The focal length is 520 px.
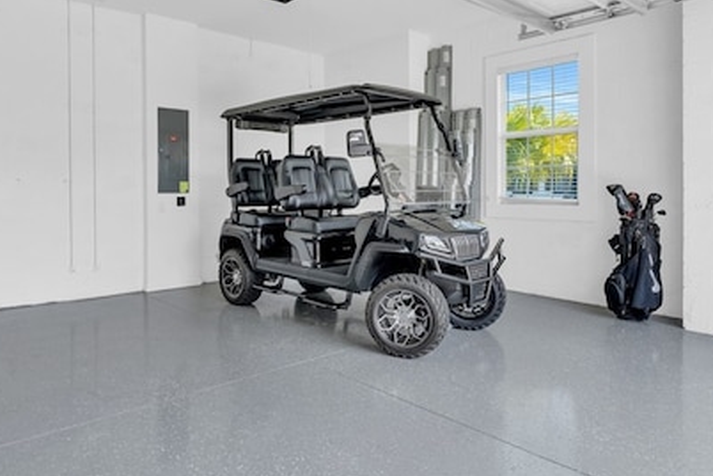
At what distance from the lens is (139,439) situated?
8.02ft

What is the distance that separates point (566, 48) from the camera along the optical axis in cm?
539

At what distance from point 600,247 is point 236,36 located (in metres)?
4.94

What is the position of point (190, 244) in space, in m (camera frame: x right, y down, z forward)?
(-2.03, 0.06, 6.18)

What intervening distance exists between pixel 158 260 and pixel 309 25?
333 centimetres

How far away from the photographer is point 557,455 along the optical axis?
2.47m

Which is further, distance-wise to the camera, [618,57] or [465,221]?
[618,57]

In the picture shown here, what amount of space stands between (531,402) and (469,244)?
117cm

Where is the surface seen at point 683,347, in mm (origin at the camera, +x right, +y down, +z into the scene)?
(2415, 789, 4175)

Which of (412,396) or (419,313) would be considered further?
(419,313)

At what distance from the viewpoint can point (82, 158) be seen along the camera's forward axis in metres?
5.26

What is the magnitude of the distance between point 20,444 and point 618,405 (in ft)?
9.94

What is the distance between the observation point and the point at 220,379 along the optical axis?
323 centimetres

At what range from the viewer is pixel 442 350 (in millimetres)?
3915

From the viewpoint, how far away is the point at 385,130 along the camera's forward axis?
663 centimetres

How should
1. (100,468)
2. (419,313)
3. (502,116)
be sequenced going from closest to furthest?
(100,468) < (419,313) < (502,116)

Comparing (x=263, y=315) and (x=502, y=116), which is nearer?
(x=263, y=315)

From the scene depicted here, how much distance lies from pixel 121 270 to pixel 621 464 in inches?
197

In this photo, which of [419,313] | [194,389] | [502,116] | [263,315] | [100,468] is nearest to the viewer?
[100,468]

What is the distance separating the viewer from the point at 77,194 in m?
5.25

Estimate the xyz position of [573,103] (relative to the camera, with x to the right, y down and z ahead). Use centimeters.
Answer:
(223, -141, 548)

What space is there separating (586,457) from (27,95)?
17.9ft

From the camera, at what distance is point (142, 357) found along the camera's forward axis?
3.59m
